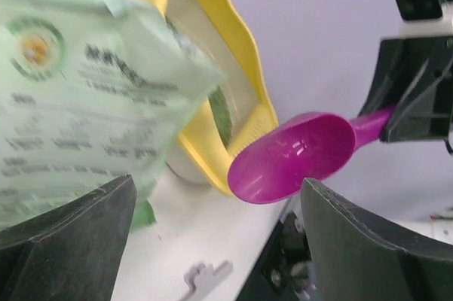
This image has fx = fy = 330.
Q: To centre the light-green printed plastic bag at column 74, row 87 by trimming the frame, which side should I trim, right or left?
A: right
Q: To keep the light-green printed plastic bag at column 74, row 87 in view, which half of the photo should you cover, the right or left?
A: right
